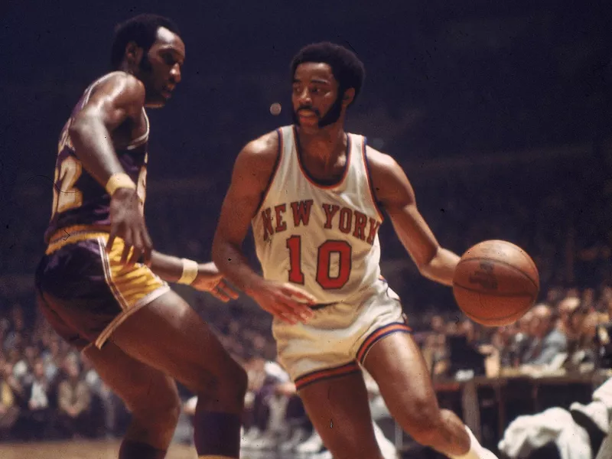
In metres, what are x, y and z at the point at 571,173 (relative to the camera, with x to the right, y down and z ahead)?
(5.23, -1.11, 14.62)

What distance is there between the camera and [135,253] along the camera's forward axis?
2576 mm

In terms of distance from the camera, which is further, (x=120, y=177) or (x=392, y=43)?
(x=392, y=43)

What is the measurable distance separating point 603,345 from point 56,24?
11943 millimetres

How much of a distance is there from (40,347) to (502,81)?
34.7 feet

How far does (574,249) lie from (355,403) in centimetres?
1032

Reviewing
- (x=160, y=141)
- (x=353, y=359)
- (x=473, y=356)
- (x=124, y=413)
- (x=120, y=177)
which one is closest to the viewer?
(x=120, y=177)

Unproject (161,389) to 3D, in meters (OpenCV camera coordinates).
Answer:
(-0.63, 0.70, 3.24)

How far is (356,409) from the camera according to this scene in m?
3.17

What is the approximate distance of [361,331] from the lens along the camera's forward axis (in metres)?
3.25

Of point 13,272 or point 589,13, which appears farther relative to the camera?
point 13,272

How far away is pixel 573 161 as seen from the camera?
594 inches

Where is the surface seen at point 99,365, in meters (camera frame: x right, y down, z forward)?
(-0.89, 0.59, 3.22)

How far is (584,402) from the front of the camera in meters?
5.92

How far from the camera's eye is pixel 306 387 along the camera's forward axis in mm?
3246

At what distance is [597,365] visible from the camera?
234 inches

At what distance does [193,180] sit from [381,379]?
52.5 feet

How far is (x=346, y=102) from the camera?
355 centimetres

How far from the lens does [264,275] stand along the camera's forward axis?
335 cm

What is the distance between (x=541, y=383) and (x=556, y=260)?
23.6 feet

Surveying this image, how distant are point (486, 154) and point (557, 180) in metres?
1.81

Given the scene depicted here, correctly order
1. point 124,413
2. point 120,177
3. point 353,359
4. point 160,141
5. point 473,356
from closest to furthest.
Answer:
point 120,177 < point 353,359 < point 473,356 < point 124,413 < point 160,141
